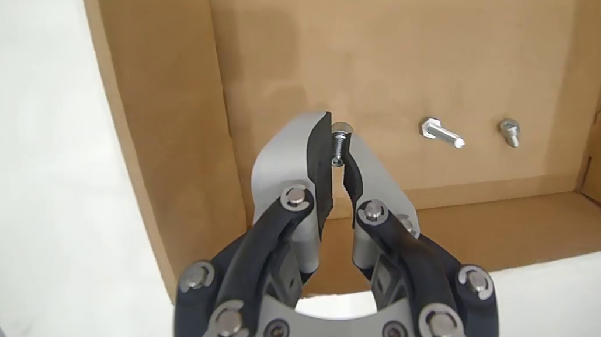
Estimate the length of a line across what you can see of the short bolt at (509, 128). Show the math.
Physical size ~ 2.2 cm
Endpoints: (502, 119), (519, 142)
Apparent size = sqrt((519 - 502)**2 + (142 - 119)**2) = 29 px
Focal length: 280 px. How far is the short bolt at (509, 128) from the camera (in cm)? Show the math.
Depth = focal length * physical size / apparent size = 280 * 2.2 / 29 = 21.2 cm
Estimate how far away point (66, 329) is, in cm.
21.9
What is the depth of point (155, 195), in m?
0.124
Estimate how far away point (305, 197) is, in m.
0.094
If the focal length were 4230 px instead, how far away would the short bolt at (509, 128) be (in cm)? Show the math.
Depth = focal length * physical size / apparent size = 4230 * 2.2 / 29 = 320.9 cm
